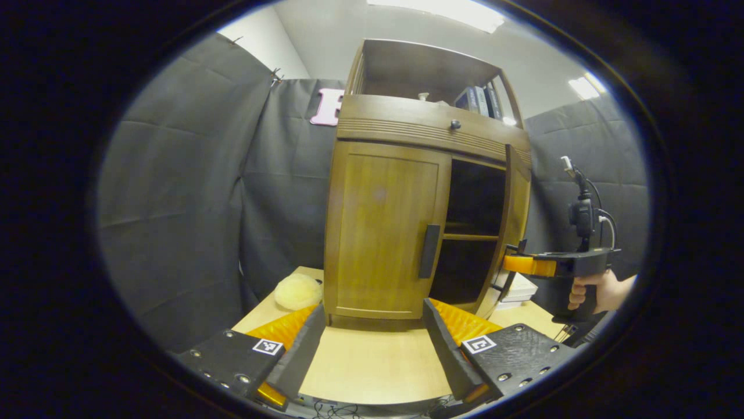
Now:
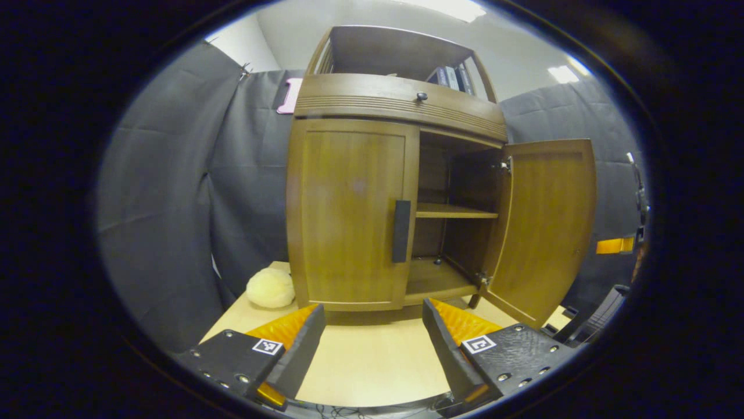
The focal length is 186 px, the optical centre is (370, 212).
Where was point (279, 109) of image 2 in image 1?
[312, 120]
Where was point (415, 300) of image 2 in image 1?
hidden
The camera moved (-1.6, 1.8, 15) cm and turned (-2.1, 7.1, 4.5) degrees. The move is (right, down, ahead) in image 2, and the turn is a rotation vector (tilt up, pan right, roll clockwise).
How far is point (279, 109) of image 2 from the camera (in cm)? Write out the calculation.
Same point in image 1: (312, 120)
Lens distortion: too large to triangulate
Estimated depth ≈ 89.3 cm
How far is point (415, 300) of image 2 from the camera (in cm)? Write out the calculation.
Same point in image 1: hidden, so can't triangulate
Estimated depth ≈ 49.8 cm
